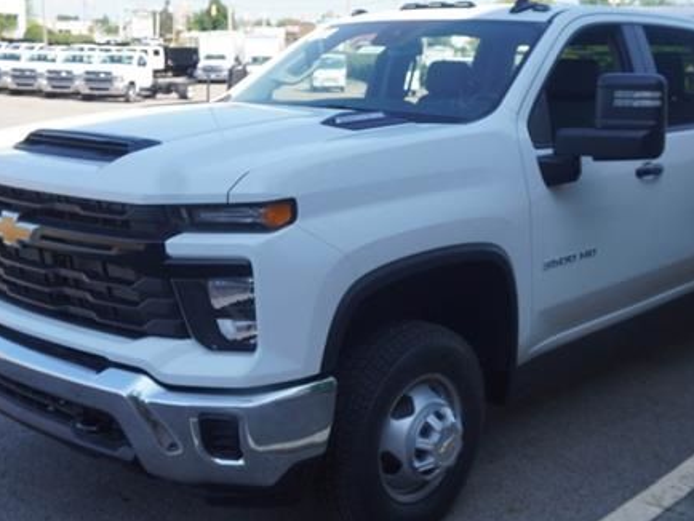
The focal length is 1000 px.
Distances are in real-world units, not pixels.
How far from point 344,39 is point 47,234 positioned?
2221 mm

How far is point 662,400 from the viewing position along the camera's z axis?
5252mm

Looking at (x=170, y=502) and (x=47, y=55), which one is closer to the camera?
(x=170, y=502)

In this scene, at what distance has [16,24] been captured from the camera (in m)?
65.1

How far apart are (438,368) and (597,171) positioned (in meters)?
1.29

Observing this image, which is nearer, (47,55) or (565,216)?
(565,216)

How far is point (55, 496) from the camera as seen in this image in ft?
13.7

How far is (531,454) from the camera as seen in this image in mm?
4547

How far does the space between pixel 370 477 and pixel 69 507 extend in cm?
138

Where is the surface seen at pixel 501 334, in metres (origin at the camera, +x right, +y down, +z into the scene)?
(0.62, 0.30, 4.00)

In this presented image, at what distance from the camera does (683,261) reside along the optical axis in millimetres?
5098

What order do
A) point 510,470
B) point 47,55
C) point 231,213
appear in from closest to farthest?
point 231,213 → point 510,470 → point 47,55

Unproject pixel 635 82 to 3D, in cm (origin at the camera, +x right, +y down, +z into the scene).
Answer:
(108, -67, 371)

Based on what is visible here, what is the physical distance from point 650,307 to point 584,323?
27.6 inches

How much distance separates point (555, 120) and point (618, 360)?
218 centimetres

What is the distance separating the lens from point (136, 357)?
123 inches

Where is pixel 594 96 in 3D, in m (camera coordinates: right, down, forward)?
(1.13, -0.75, 4.56)

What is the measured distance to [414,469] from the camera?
3.60 m

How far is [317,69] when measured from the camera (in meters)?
4.93

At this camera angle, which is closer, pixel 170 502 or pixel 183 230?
pixel 183 230

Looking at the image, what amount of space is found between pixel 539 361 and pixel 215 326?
3290 mm

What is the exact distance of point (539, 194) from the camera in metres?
4.01

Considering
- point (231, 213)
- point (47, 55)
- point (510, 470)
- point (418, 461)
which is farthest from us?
point (47, 55)
